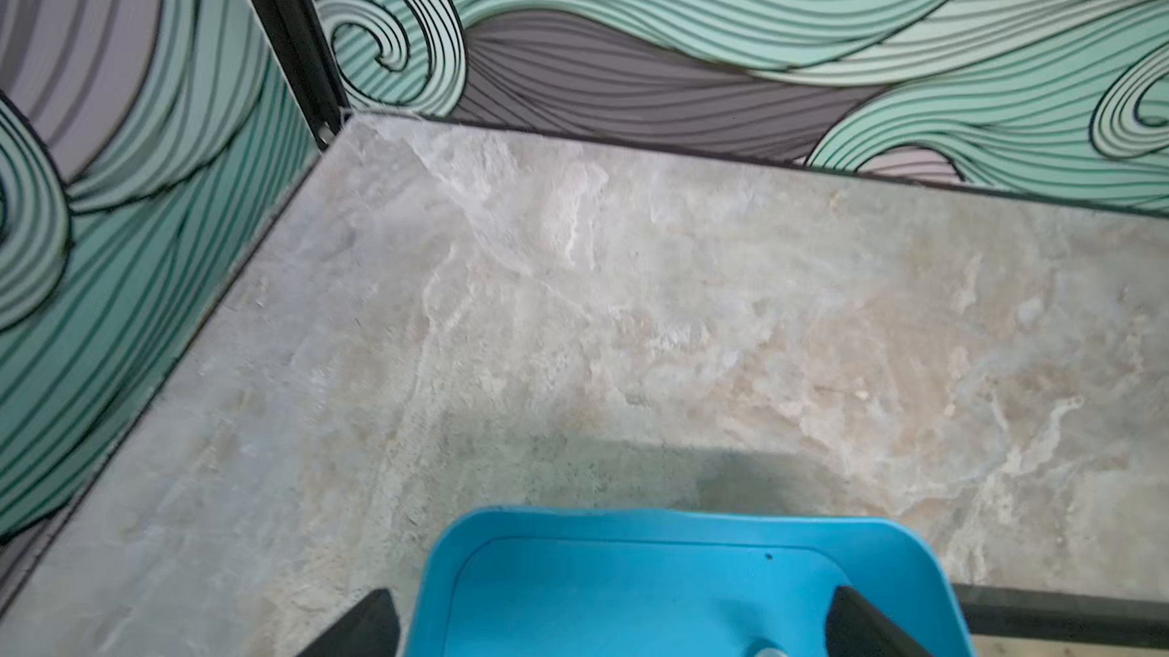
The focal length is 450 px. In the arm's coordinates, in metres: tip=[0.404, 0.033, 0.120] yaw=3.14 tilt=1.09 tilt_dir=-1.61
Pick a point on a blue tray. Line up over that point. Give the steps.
Blue tray: pixel (596, 622)
Going straight down, the gripper lands at: (589, 652)
Offset right in the image ≈ 0.003 m
Offset up in the image ≈ 0.010 m
Image right, in the arm's axes = (cos(yaw), sin(yaw)) = (cos(3.14), sin(3.14)) = (-1.000, 0.002)
Image up, in the arm's axes = (-sin(yaw), cos(yaw)) = (-0.002, -1.000)
Move = offset right · image right + offset up · image up = 0.003 · (-1.000, 0.002) + 0.010 · (-0.002, -1.000) = (-0.003, -0.010) m
New position = tip + move = (0.404, 0.033) + (-0.003, -0.010) = (0.401, 0.023) m
Length of the move = √((-0.003)² + (-0.010)²) = 0.010 m
Already lined up (within 0.02 m)? 0.010 < 0.02, so yes
